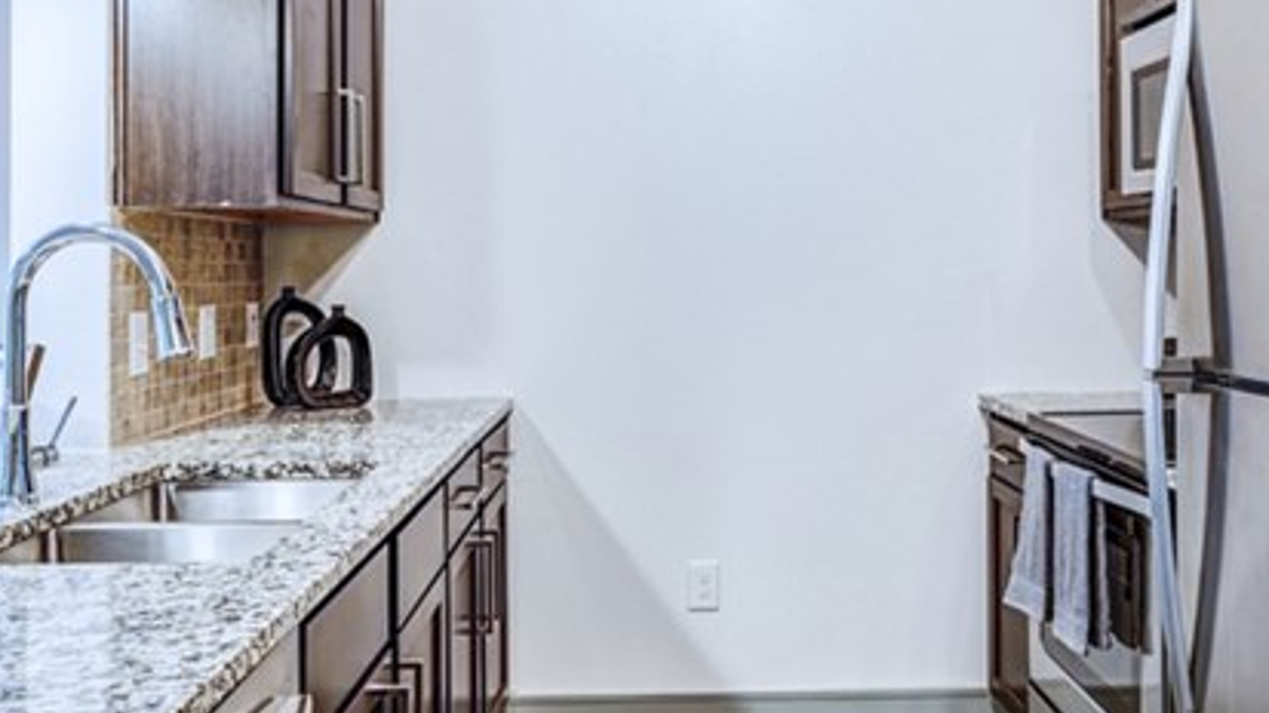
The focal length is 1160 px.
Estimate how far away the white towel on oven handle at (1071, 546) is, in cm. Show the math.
Edges: (1072, 464), (1071, 650)
Physical size ≈ 36.3 cm
Size in pixels = √((1072 - 1071)² + (650 - 464)²) = 186 px
Depth = focal length × physical size / size in pixels = 1160 × 36.3 / 186 = 226.4 cm
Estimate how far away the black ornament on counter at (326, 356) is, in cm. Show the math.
Edges: (335, 305), (335, 409)
Physical size ≈ 25.8 cm
Size in pixels = 409 - 305 = 104 px
Depth = focal length × physical size / size in pixels = 1160 × 25.8 / 104 = 287.8 cm
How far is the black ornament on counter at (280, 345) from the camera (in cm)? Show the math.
Edges: (300, 294), (268, 401)
Physical size ≈ 27.2 cm
Size in pixels = √((300 - 268)² + (401 - 294)²) = 112 px
Depth = focal length × physical size / size in pixels = 1160 × 27.2 / 112 = 281.7 cm
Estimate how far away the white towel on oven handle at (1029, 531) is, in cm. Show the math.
Edges: (1030, 444), (1024, 614)
Physical size ≈ 35.8 cm
Size in pixels = √((1030 - 1024)² + (614 - 444)²) = 170 px
Depth = focal length × physical size / size in pixels = 1160 × 35.8 / 170 = 244.3 cm
